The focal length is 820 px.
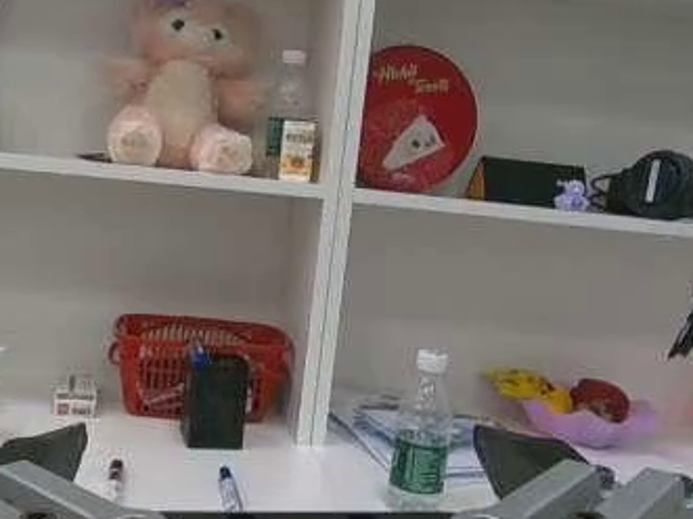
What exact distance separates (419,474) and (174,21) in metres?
0.690

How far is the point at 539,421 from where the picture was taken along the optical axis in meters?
1.303

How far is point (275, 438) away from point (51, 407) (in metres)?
0.315

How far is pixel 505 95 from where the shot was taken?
4.431 ft

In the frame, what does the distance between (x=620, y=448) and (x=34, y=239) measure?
0.933 metres

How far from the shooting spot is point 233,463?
0.986 m

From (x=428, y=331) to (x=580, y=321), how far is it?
0.264 meters

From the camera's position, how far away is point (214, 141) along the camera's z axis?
41.82 inches

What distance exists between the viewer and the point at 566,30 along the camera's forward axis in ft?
4.459

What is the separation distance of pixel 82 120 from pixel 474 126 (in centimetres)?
59.3

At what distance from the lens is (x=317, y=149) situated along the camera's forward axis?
3.693ft

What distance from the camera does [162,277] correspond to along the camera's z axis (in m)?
1.258

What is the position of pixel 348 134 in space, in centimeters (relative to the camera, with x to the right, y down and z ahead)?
(-0.1, -15.9, 105.3)

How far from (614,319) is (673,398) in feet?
0.601

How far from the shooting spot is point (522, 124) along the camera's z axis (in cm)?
136.3

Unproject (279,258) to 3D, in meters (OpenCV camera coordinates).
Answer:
(-0.110, -0.002, 1.299)

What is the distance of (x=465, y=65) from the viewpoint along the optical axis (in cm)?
132.9

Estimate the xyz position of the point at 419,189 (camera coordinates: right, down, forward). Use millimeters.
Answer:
(105, -106, 1255)
